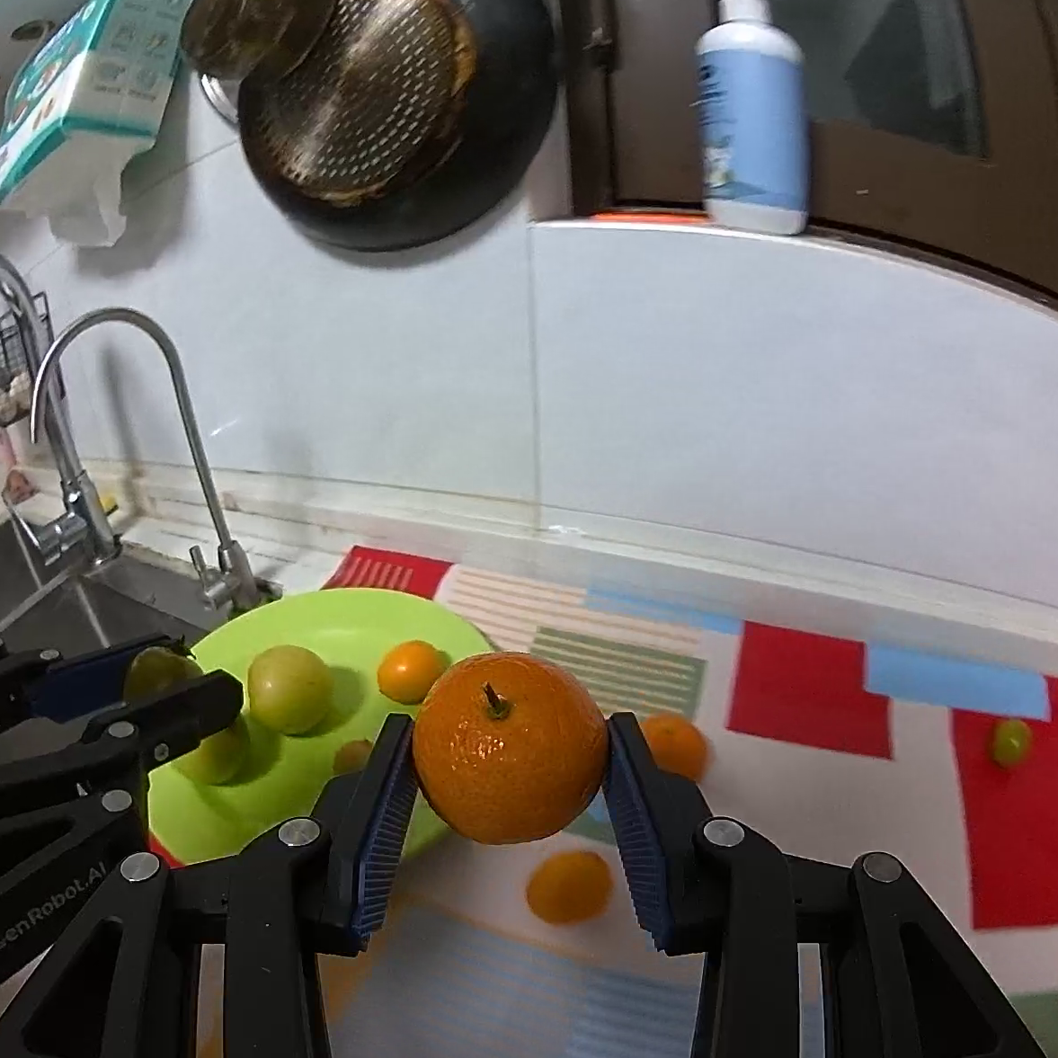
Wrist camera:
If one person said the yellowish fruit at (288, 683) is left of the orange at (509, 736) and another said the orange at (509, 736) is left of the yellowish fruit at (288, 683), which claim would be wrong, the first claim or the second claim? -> the second claim
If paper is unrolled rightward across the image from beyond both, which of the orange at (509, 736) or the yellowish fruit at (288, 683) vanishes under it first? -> the yellowish fruit
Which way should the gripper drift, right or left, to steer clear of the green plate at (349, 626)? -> right
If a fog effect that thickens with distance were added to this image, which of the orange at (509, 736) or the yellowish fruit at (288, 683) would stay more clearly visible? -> the orange
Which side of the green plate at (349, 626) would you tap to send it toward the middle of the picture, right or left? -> left
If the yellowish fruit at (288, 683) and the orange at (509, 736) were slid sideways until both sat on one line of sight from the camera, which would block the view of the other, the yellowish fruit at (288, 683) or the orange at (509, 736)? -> the orange
